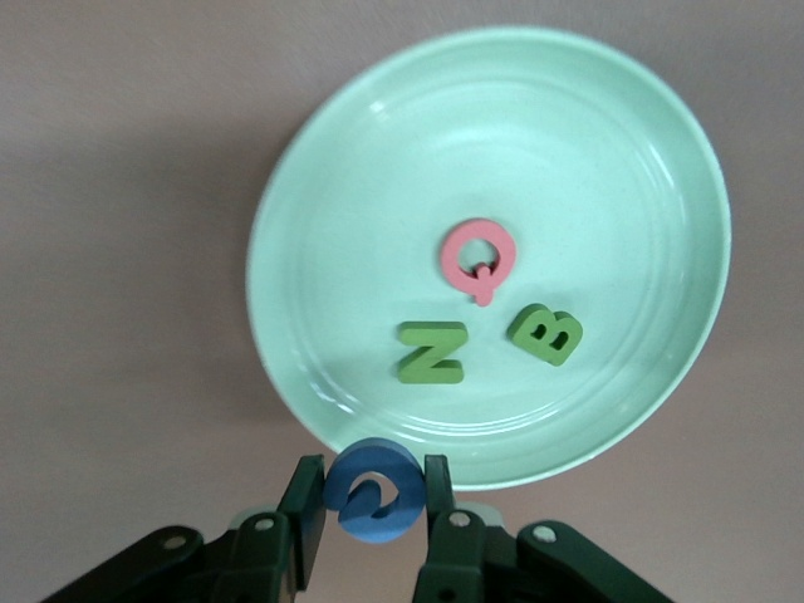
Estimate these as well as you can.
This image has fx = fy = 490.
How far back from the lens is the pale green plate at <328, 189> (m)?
In this image, the depth of the pale green plate at <328, 189> is roughly 0.192 meters.
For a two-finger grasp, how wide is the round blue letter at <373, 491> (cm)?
The span of the round blue letter at <373, 491> from edge to edge is 3.2 centimeters.
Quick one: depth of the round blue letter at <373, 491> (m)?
In camera coordinates, the round blue letter at <373, 491> has a depth of 0.150 meters.
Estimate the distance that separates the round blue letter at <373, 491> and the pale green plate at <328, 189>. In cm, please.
Going straight from the round blue letter at <373, 491> to the pale green plate at <328, 189> covers 11.4 centimeters.
